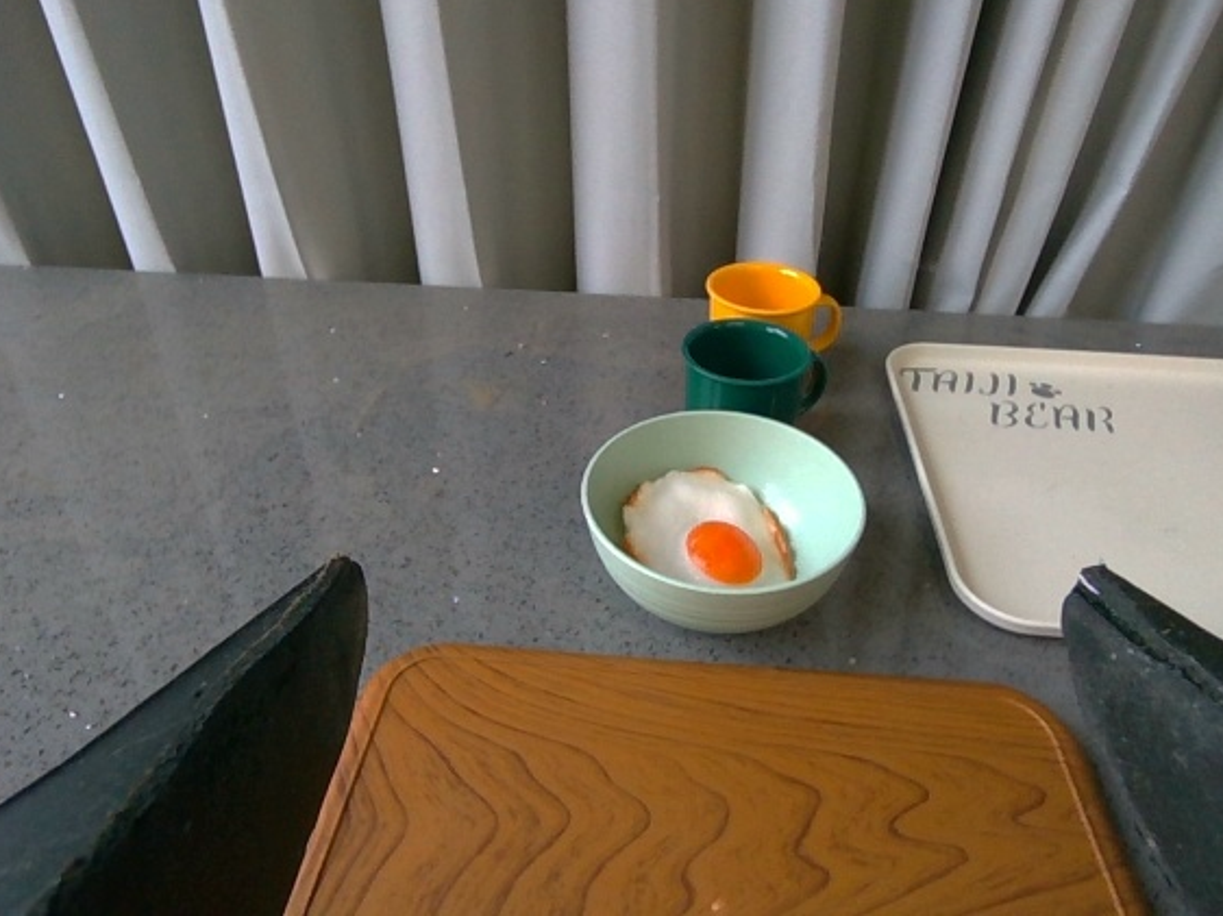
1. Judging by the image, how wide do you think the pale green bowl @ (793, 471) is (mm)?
123 millimetres.
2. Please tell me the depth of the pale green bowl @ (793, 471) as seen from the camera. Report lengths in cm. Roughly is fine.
44 centimetres.
